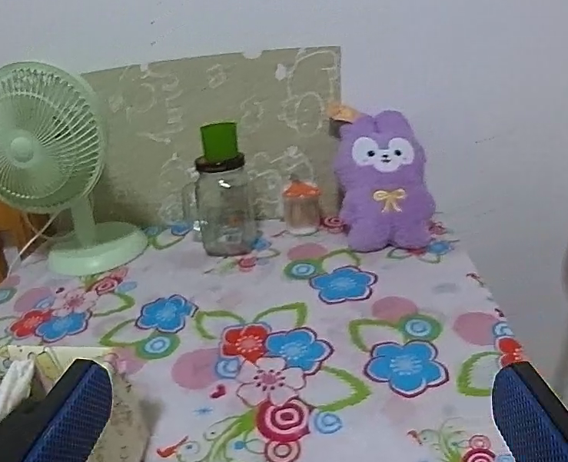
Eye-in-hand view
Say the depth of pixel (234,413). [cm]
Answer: Approximately 39.6 centimeters.
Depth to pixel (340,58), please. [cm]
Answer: Close to 71.6 centimeters.
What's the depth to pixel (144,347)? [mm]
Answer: Looks like 498 millimeters.
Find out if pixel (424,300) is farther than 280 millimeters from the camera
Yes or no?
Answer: Yes
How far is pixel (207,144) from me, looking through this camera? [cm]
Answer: Roughly 64.9 centimeters from the viewpoint.
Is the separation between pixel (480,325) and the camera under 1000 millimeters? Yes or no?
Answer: Yes
